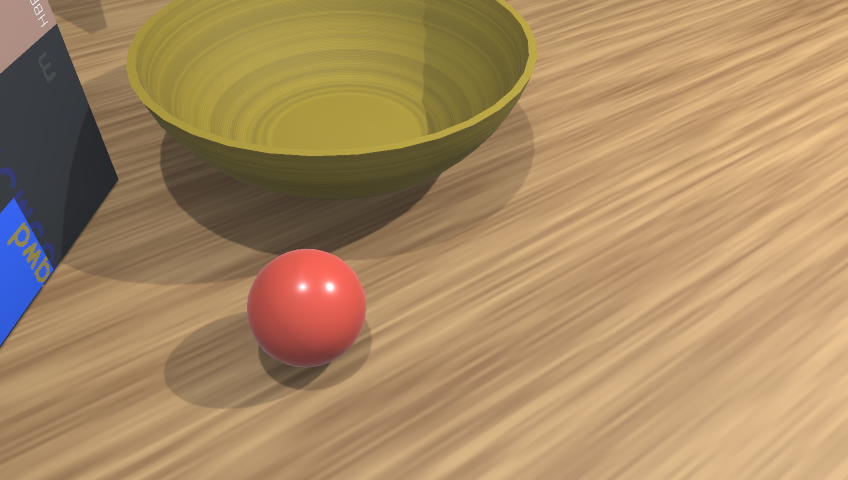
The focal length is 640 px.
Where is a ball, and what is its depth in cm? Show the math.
Position in the image: (306, 308)
Edges: (247, 308), (365, 308)
Size in the image = 365 − 247 = 118 px
Actual size ≈ 3.2 cm
Depth = focal length × actual size ÷ size in the image = 640 × 3.2 ÷ 118 = 17.4 cm
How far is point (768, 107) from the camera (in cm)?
30.3
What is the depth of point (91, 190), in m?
0.24
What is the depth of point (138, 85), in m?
0.22
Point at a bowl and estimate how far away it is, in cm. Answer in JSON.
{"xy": [332, 87], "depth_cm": 29.9}
